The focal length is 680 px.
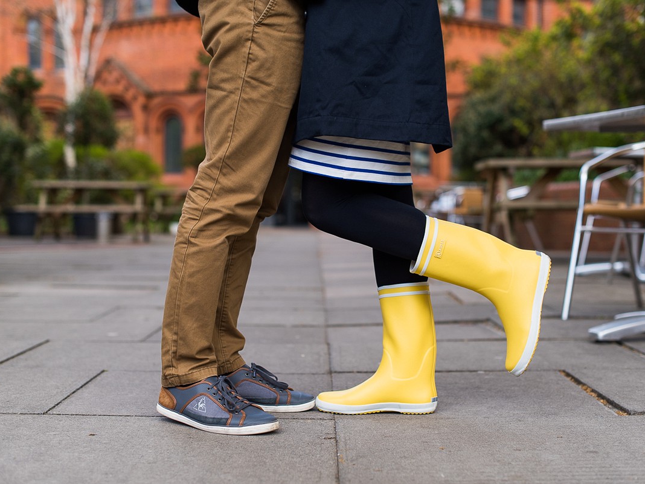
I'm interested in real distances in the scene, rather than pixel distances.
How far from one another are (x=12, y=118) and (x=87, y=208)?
481cm

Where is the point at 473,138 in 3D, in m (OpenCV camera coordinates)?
(3.70, -2.53, 16.55)

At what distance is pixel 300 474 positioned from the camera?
1392 mm

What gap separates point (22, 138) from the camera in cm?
1164

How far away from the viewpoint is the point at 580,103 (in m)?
12.2

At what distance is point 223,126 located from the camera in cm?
163

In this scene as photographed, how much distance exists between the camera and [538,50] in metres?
14.1

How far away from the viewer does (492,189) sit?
238 inches

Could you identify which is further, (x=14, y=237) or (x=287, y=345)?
(x=14, y=237)

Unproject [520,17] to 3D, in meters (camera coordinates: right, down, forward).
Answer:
(8.38, -9.50, 28.64)

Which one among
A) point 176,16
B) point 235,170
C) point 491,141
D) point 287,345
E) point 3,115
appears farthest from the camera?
point 176,16

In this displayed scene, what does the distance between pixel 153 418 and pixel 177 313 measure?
12.3 inches

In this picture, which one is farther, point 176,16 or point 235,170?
point 176,16

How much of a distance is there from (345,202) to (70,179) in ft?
39.5

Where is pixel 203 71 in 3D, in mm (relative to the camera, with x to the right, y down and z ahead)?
(-4397, -6280, 25005)

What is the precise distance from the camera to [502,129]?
1611cm

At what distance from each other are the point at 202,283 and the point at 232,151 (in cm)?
33

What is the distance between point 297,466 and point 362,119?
79 cm

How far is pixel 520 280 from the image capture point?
1780mm

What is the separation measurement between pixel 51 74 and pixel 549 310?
1055 inches

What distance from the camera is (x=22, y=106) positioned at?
1356cm

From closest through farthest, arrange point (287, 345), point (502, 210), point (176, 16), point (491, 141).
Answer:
point (287, 345) → point (502, 210) → point (491, 141) → point (176, 16)

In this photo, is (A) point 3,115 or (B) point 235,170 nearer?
(B) point 235,170
